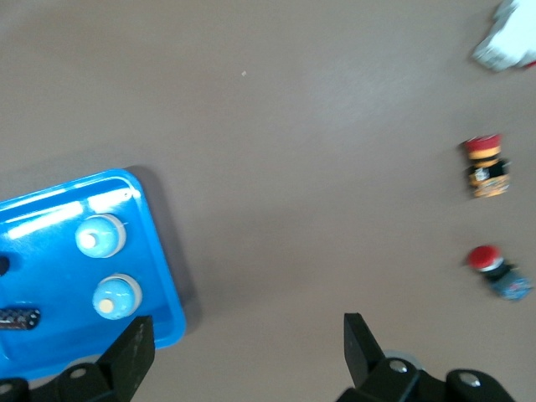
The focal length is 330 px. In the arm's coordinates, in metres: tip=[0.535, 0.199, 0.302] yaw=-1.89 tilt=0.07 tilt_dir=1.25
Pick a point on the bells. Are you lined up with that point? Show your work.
Bells: pixel (100, 234)
Spot straight below the gripper: (275, 219)
Error right in the image ≈ -0.238 m
Error up in the image ≈ -0.012 m
Image right, in the arm's axes = (cos(yaw), sin(yaw)) = (cos(-1.89), sin(-1.89)) = (-0.314, -0.949)
Image up, in the arm's axes = (-sin(yaw), cos(yaw)) = (0.949, -0.314)
Move = error right · image right + error up · image up = -0.238 · (-0.314, -0.949) + (-0.012) · (0.949, -0.314) = (0.063, 0.230) m
Goal = tip + move = (0.535, 0.199) + (0.063, 0.230) = (0.598, 0.429) m
Length of the move = √(0.063² + 0.230²) = 0.238 m
Lined up (within 0.02 m)? 0.238 ≥ 0.02, so no
